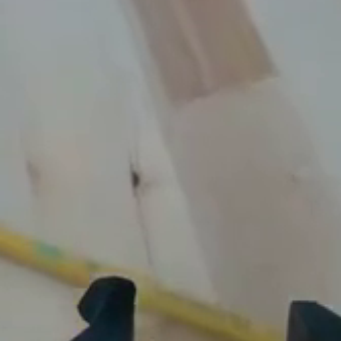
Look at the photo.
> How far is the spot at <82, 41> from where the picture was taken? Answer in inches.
9.8 inches
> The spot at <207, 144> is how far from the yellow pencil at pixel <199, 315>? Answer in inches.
2.3 inches
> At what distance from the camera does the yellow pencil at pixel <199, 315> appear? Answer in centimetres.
17.8 centimetres
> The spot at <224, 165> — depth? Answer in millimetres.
208 millimetres
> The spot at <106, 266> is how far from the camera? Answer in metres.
0.191 metres
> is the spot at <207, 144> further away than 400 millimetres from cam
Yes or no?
no
